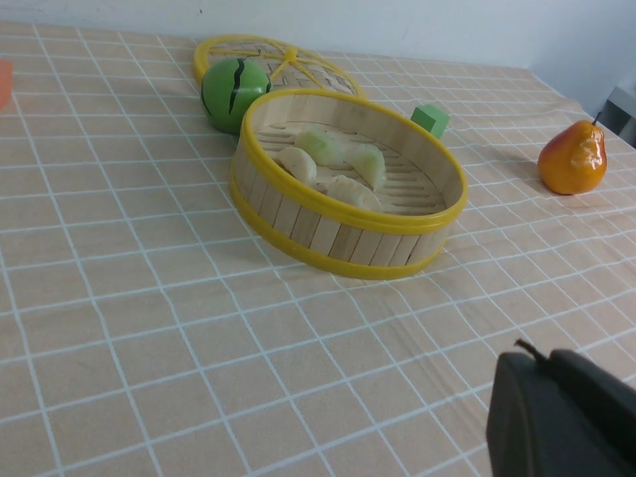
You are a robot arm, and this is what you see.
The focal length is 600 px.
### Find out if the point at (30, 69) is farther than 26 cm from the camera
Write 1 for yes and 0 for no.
1

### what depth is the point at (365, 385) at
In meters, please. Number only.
0.449

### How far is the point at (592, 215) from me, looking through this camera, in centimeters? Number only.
83.1

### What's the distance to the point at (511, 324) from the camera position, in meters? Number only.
0.575

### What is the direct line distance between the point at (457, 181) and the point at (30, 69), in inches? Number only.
18.2

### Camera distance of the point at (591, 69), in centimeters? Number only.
128.3

